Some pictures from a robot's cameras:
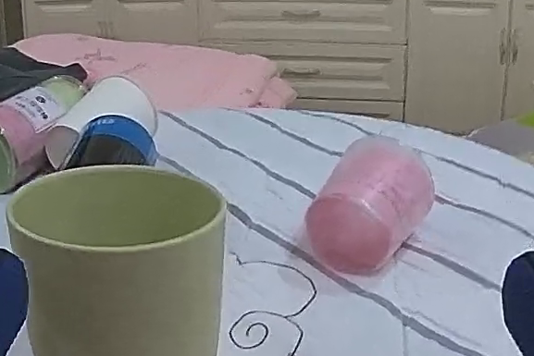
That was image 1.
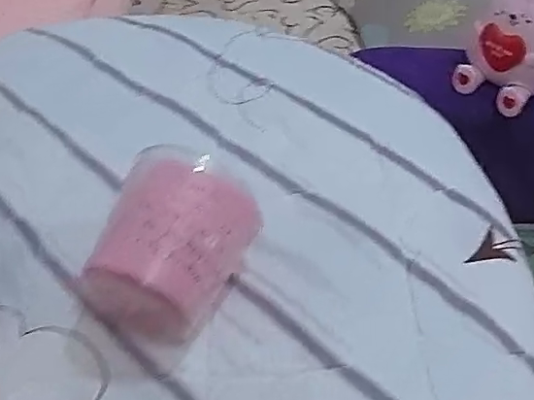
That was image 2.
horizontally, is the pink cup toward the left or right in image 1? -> right
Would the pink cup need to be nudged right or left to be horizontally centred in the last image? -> right
